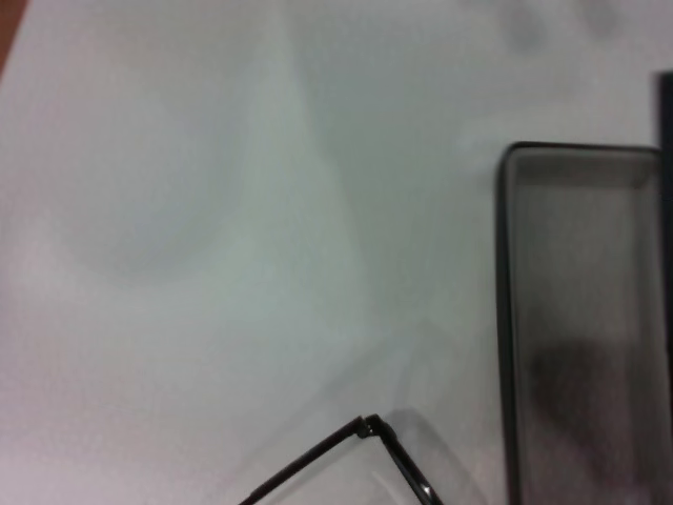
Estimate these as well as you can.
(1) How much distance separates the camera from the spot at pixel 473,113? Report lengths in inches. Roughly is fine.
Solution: Roughly 12in
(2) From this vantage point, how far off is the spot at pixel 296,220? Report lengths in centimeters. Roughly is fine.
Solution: Roughly 28cm
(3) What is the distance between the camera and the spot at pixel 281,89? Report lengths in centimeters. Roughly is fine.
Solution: Roughly 30cm
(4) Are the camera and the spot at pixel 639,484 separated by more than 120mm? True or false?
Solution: True
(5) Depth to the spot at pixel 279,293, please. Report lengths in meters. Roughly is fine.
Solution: Roughly 0.28m
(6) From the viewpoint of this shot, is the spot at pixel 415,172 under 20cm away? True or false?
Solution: False
